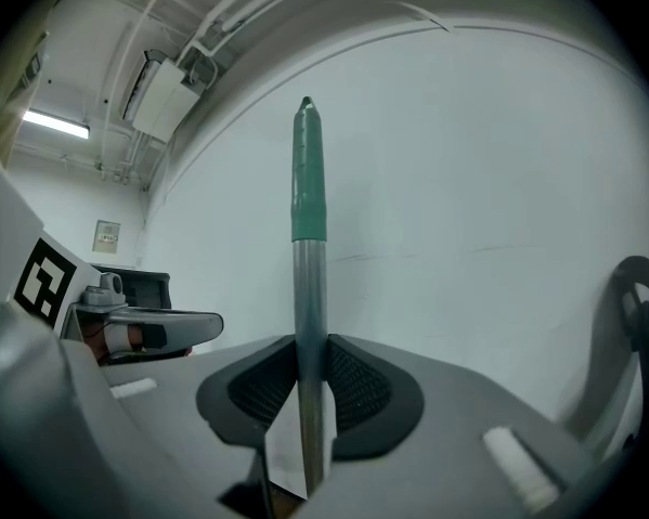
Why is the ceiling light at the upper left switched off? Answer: It isn't off; it's lit.
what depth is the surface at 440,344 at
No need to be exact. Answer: 27 centimeters
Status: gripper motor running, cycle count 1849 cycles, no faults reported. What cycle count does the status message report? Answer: The status message reports 1849 cycles.
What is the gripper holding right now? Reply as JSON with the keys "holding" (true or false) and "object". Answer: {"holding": true, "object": "metal rod-like tool with a green end"}
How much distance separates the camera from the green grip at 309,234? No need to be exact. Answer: 10 centimeters
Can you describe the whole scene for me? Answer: A gripper with black textured pads holds a metal rod with a green end upright in front of a plain white wall. To the left there is a black-and-white square marker and some grey equipment. Above that, pipes, a boxy white unit and a lit tube light are visible near the ceiling.
